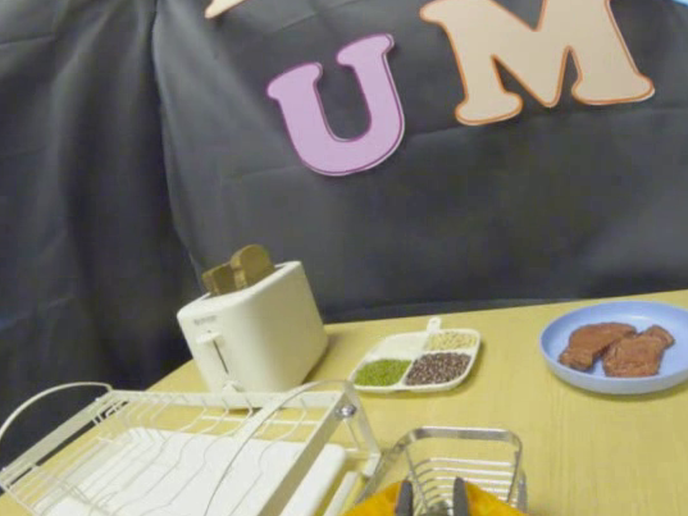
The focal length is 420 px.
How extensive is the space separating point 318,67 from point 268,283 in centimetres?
53.5

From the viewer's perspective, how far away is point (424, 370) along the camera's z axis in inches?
18.36

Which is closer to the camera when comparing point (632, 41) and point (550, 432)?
point (550, 432)

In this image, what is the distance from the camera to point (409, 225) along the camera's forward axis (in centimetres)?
76.4

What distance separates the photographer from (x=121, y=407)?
547 millimetres

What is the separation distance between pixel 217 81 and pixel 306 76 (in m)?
0.252

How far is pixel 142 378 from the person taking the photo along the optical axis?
82.0cm

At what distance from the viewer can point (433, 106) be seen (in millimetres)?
688

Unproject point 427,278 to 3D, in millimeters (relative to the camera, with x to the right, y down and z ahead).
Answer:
(154, 43, 772)

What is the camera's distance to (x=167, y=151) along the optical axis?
97.9 centimetres

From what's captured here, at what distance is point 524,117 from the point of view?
2.039 feet

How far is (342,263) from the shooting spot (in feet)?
2.767

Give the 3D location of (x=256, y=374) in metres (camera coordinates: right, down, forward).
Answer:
(-0.111, 0.157, 0.488)

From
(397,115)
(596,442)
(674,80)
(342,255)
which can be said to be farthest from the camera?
(342,255)

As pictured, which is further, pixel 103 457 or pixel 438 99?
pixel 438 99

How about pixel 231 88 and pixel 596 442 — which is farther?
pixel 231 88

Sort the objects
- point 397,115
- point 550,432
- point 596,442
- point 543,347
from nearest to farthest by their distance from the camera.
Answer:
point 596,442, point 550,432, point 543,347, point 397,115

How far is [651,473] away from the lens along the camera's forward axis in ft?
0.670

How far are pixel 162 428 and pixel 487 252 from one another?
61.6 cm

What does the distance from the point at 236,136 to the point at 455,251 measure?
559 millimetres

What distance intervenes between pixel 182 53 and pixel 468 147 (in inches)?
31.64

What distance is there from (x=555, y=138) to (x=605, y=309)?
1.105 ft

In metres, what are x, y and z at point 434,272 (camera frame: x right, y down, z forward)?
(0.167, 0.028, 0.763)
